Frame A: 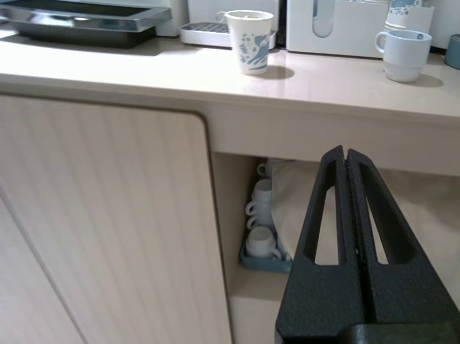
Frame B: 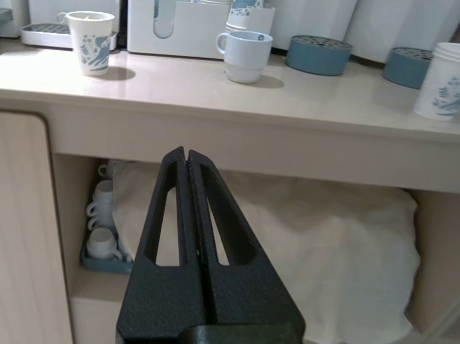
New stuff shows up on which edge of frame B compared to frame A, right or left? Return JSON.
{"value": "right"}

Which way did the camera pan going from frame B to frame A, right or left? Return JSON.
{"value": "left"}

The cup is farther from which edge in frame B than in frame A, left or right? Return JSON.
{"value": "right"}

